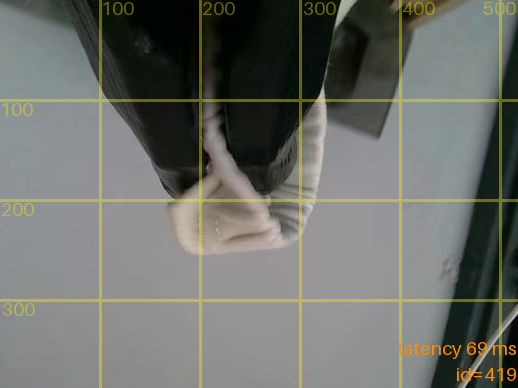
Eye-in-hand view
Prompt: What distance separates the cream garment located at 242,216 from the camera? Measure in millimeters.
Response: 81

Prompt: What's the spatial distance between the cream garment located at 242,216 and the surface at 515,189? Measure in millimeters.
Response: 752

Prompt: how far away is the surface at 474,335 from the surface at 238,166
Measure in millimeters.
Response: 755

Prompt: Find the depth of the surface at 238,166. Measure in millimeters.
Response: 70

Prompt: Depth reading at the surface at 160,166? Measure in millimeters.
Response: 72

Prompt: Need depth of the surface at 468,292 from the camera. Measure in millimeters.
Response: 669

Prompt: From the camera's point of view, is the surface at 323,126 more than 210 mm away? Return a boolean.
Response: false

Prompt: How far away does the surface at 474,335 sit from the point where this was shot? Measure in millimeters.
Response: 668

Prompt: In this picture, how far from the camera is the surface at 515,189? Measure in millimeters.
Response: 678

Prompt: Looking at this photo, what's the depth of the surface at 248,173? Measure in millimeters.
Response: 72

